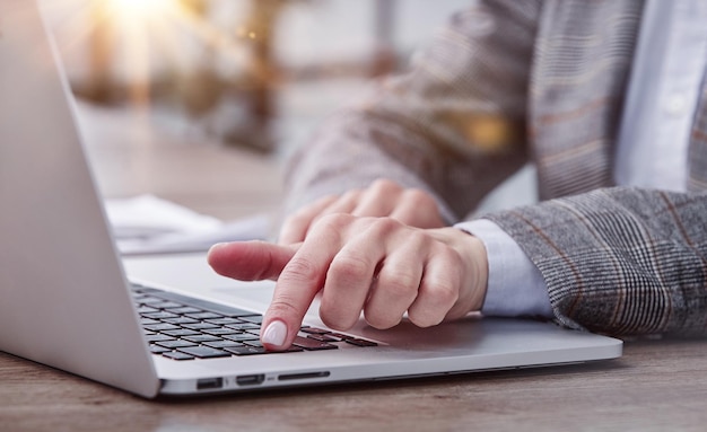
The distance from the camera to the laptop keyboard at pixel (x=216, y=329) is 78.6 cm.
